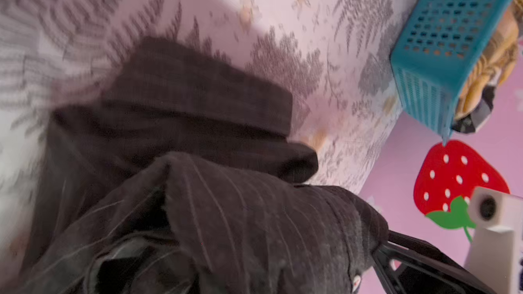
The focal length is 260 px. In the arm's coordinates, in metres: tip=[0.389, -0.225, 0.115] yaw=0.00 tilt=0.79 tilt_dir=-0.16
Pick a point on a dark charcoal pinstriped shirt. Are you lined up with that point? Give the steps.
Dark charcoal pinstriped shirt: at (202, 281)
Spot straight below the gripper: (133, 166)
Offset right in the image ≈ -0.014 m (as if seen from straight overhead; perspective puts the point's pixel right of the landing spot)
Offset up in the image ≈ 0.013 m (as if seen from straight overhead; perspective puts the point's pixel below the landing spot)
Image right, in the arm's axes = (cos(yaw), sin(yaw)) = (cos(0.00), sin(0.00)) = (1.000, 0.000)
Image up, in the arm's axes = (-sin(yaw), cos(yaw)) = (0.000, 1.000)
Move = offset right · image right + offset up · image up = -0.014 · (1.000, 0.000) + 0.013 · (0.000, 1.000) = (-0.014, 0.013) m
Target = tip + move = (0.389, -0.225) + (-0.014, 0.013) = (0.375, -0.212) m
Length of the move = √((-0.014)² + 0.013²) = 0.019 m
Lined up (within 0.02 m)? 0.019 < 0.02, so yes
